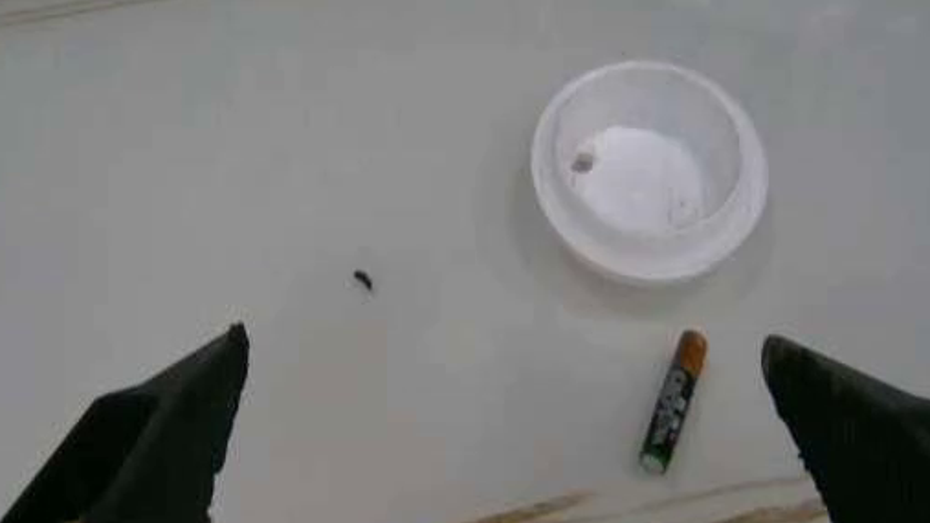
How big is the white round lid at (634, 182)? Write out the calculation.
Real size ≈ 8.6 cm
Opposite edges: (570, 247), (723, 94)
Apparent size = √((723 − 570)² + (247 − 94)²) = 216 px
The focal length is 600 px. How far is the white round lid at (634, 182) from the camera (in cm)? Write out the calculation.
Distance = focal length × real size / apparent size = 600 × 8.6 / 216 = 23.9 cm
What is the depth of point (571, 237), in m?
0.226
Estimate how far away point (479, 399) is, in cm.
21.2
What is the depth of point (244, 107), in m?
0.304
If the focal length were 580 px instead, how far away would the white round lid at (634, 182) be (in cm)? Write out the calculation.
Distance = focal length × real size / apparent size = 580 × 8.6 / 216 = 23.1 cm
